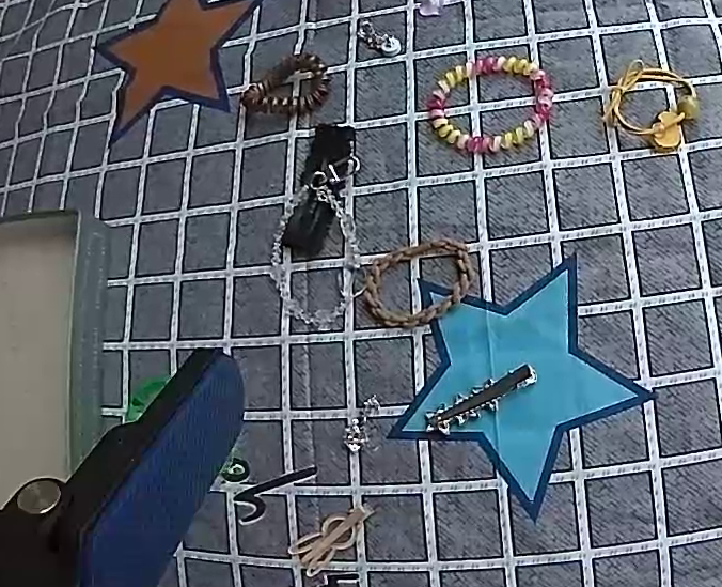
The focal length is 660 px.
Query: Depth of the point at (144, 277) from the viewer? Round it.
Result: Approximately 0.43 m.
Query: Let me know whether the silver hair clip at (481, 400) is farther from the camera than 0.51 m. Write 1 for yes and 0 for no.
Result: 0
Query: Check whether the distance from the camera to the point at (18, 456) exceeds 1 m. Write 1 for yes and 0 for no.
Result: 0
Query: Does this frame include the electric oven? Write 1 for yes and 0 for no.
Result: 0
